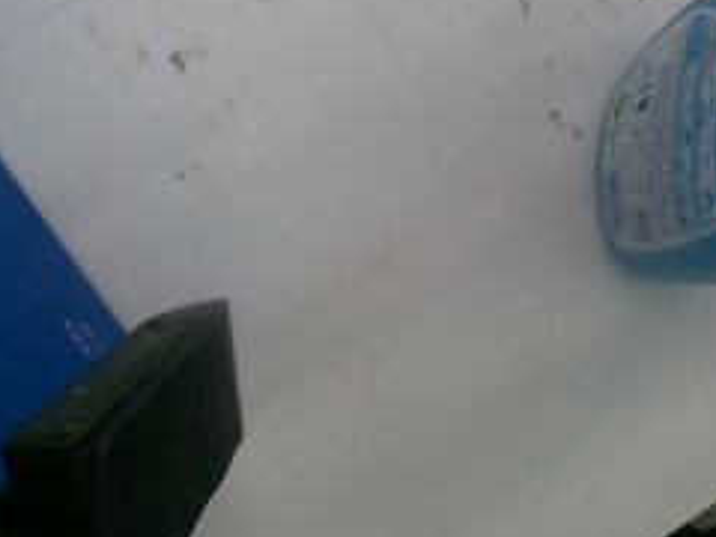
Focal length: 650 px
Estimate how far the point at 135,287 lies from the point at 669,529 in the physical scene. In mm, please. 228 mm.
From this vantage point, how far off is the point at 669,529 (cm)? 24.0 cm.
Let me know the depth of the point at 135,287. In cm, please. 25.5 cm.
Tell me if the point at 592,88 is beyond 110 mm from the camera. Yep.
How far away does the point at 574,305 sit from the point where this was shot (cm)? 24.3 cm.
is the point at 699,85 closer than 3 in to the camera Nope.
